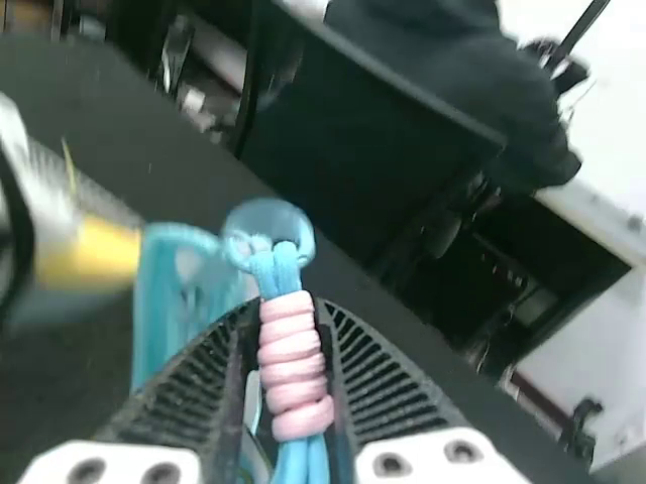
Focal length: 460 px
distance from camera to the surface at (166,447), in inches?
about 3 in
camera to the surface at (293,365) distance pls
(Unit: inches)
about 5 in
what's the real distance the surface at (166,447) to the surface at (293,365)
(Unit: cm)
about 4 cm
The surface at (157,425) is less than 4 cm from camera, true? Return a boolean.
false
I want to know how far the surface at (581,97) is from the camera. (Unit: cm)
about 132 cm
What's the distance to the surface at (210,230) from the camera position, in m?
about 0.45 m
